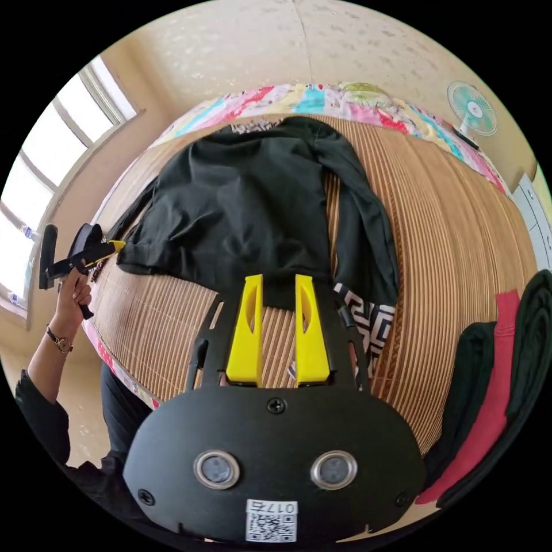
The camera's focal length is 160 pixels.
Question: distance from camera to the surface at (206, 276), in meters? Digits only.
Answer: 0.205

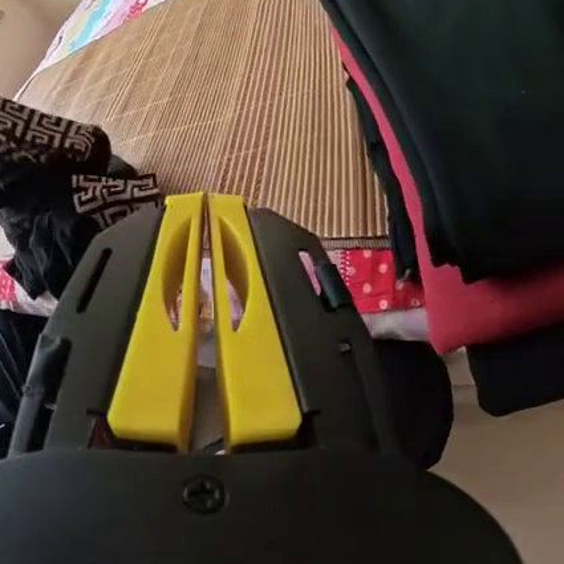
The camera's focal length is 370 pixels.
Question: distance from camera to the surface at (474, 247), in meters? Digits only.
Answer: 0.189

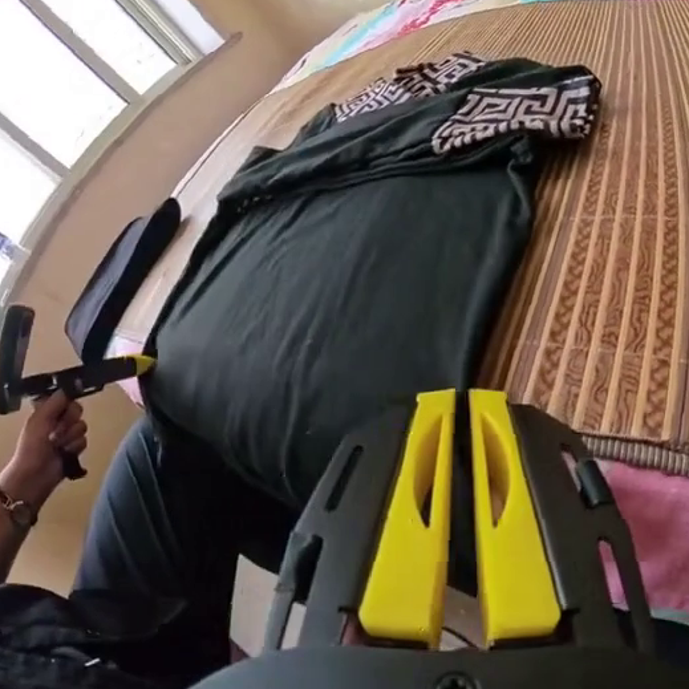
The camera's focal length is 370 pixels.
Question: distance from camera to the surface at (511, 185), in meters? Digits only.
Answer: 0.248

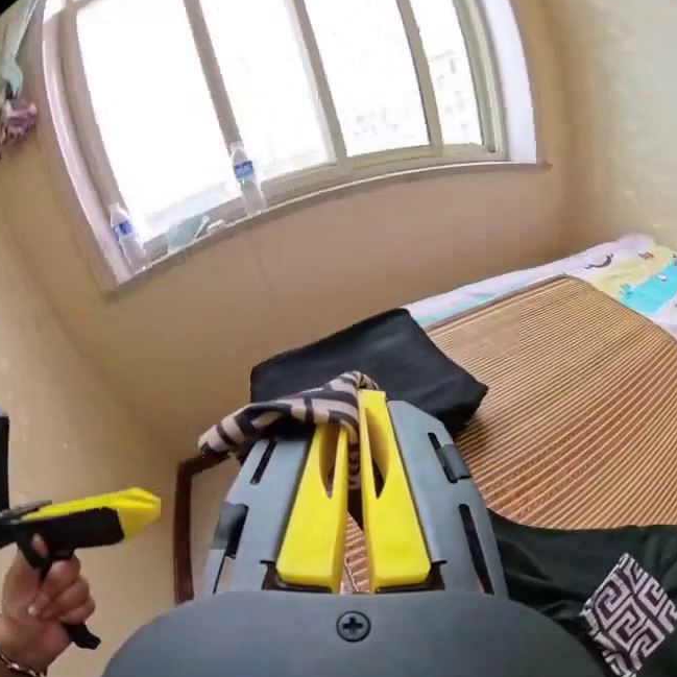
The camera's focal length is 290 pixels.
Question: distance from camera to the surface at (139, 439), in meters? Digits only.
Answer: 1.111

